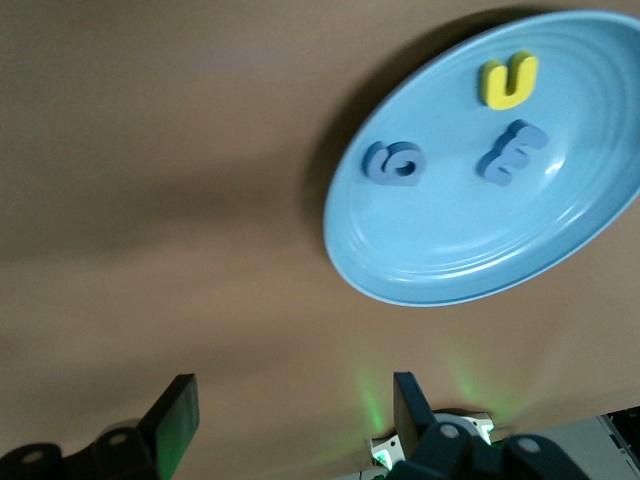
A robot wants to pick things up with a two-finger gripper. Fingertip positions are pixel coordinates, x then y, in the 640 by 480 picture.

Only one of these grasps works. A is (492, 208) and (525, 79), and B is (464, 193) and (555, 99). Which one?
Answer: B

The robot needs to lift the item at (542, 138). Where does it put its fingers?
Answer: [[482, 138], [534, 164]]

